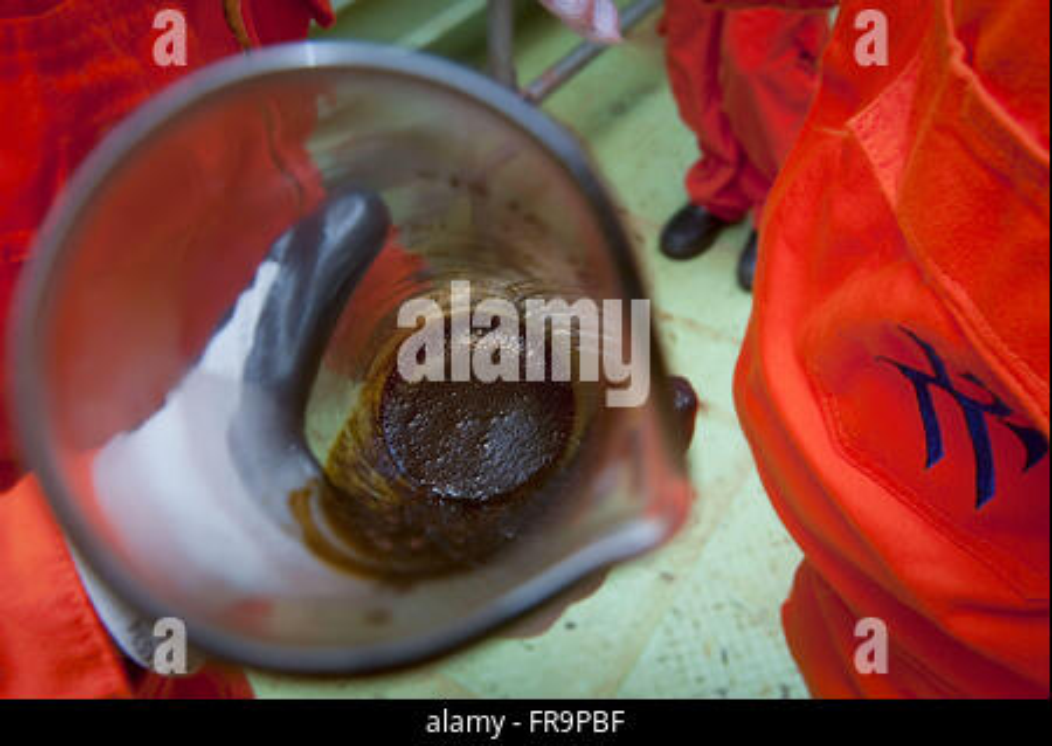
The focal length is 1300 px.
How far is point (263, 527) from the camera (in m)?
1.02
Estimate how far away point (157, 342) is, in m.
1.02
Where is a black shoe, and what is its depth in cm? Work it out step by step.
Position in the image: (690, 232)
Edge pixels: (662, 249), (718, 218)
Size in the image = sqrt((718 - 662)^2 + (249 - 218)^2) = 64 px
Real size ≈ 14.0 cm
Distance from the camera = focal length * real size / size in the image = 1300 * 14.0 / 64 = 284.4 cm
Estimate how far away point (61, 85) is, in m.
1.32
